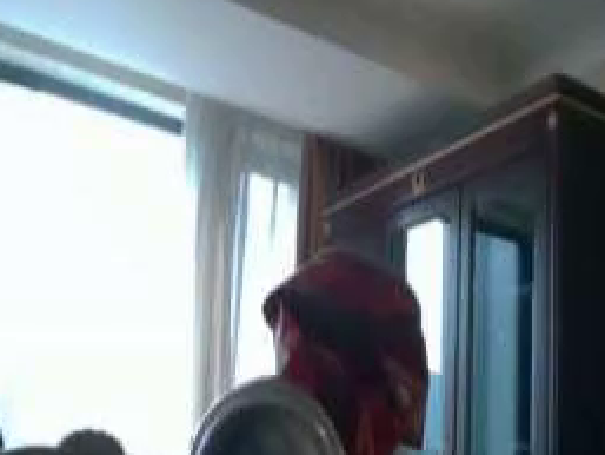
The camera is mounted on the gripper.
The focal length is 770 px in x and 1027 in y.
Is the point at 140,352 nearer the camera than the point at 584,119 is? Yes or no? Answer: no
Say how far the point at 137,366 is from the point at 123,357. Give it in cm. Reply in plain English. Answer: The 3D distance between the point at 137,366 and the point at 123,357 comes to 6 cm.
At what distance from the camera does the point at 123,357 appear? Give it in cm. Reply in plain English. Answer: Measured from the camera, the point at 123,357 is 294 cm away.
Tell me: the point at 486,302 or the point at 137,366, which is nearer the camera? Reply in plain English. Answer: The point at 486,302 and the point at 137,366 differ in depth, and the closer of them is the point at 486,302.
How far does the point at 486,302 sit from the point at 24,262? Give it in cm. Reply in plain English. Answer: The 3D distance between the point at 24,262 and the point at 486,302 comes to 174 cm.
